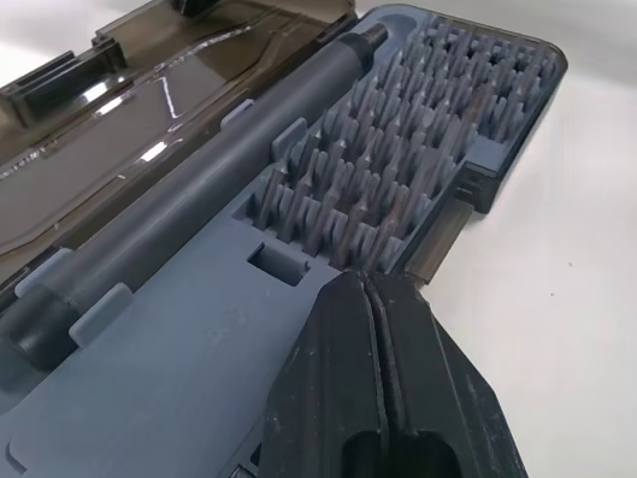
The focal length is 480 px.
### What's the depth to the point at [121, 55]?
19.4 cm

### does the camera sit more than 20 cm from the dark grey screwdriver handle near [192, 195]
No

### Which one is more distant from the lens: the point at [456, 388] or the point at [325, 129]?
The point at [325, 129]

### The point at [473, 282] is how far from the camera?
13.0 cm

